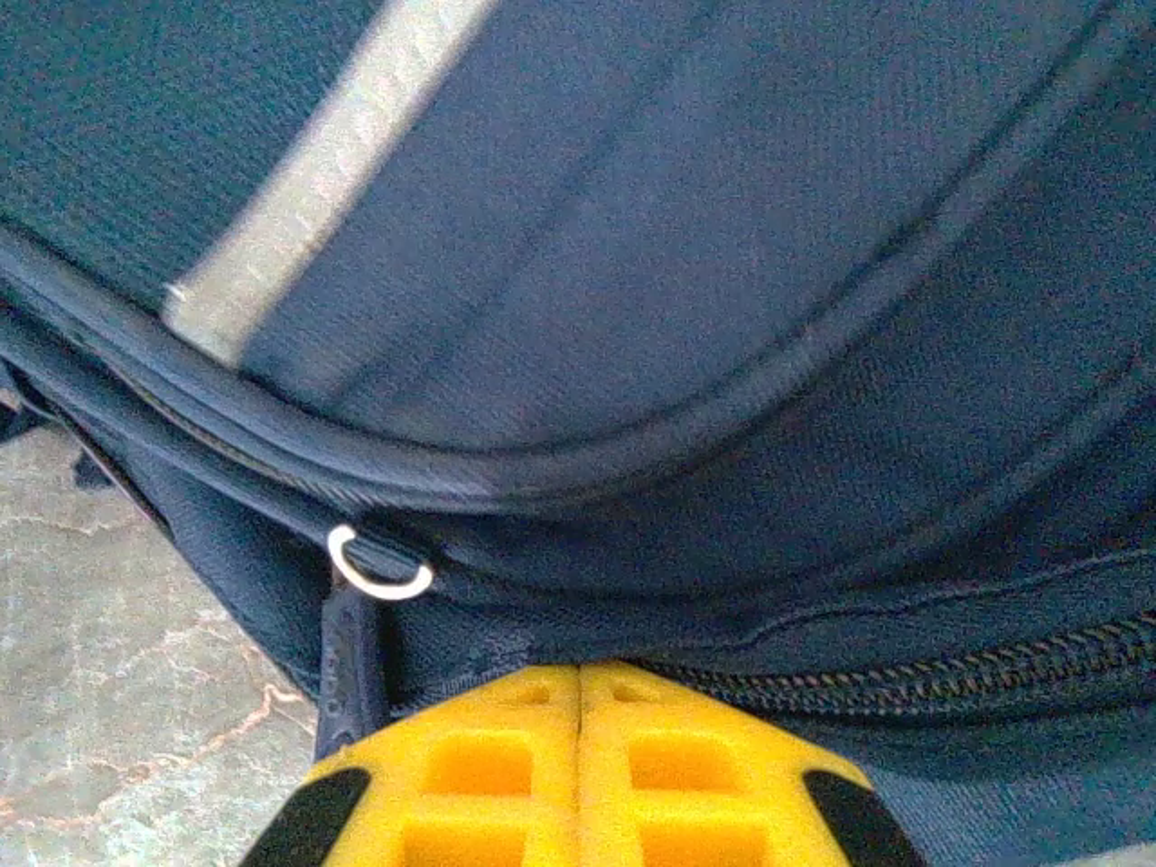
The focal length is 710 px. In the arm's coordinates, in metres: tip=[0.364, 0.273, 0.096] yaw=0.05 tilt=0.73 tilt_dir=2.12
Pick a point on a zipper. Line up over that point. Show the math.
Zipper: at (1053, 672)
Going straight down, the gripper lands at: (718, 631)
Error right in the image ≈ 0.057 m
Error up in the image ≈ 0.002 m
Image right, in the arm's axes = (cos(yaw), sin(yaw)) = (cos(0.05), sin(0.05)) = (0.999, 0.050)
Image up, in the arm's axes = (-sin(yaw), cos(yaw)) = (-0.050, 0.999)
Move = error right × image right + error up × image up = 0.057 × (0.999, 0.050) + 0.002 × (-0.050, 0.999) = (0.057, 0.005) m
Goal = tip + move = (0.364, 0.273) + (0.057, 0.005) = (0.421, 0.278) m
Length of the move = √(0.057² + 0.005²) = 0.057 m
Lined up already (within 0.02 m)? 0.057 ≥ 0.02, so no
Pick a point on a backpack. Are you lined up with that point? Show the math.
Backpack: at (696, 342)
Going straight down, the gripper lands at: (718, 631)
Error right in the image ≈ 0.019 m (measured parallel to the ground, though from here the point appears left of the landing spot)
Error up in the image ≈ 0.043 m
Image right, in the arm's axes = (cos(yaw), sin(yaw)) = (cos(0.05), sin(0.05)) = (0.999, 0.050)
Image up, in the arm's axes = (-sin(yaw), cos(yaw)) = (-0.050, 0.999)
Move = error right × image right + error up × image up = 0.019 × (0.999, 0.050) + 0.043 × (-0.050, 0.999) = (0.017, 0.044) m
Goal = tip + move = (0.364, 0.273) + (0.017, 0.044) = (0.381, 0.317) m
Length of the move = √(0.017² + 0.044²) = 0.047 m
Lined up (within 0.02 m)? 0.047 ≥ 0.02, so no
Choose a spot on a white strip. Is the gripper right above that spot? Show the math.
White strip: at (311, 215)
Going straight down, the gripper lands at: (718, 631)
Error right in the image ≈ -0.018 m
Error up in the image ≈ 0.055 m
Image right, in the arm's axes = (cos(yaw), sin(yaw)) = (cos(0.05), sin(0.05)) = (0.999, 0.050)
Image up, in the arm's axes = (-sin(yaw), cos(yaw)) = (-0.050, 0.999)
Move = error right × image right + error up × image up = -0.018 × (0.999, 0.050) + 0.055 × (-0.050, 0.999) = (-0.021, 0.054) m
Goal = tip + move = (0.364, 0.273) + (-0.021, 0.054) = (0.343, 0.327) m
Length of the move = √((-0.021)² + 0.054²) = 0.058 m
Lined up (within 0.02 m)? 0.058 ≥ 0.02, so no
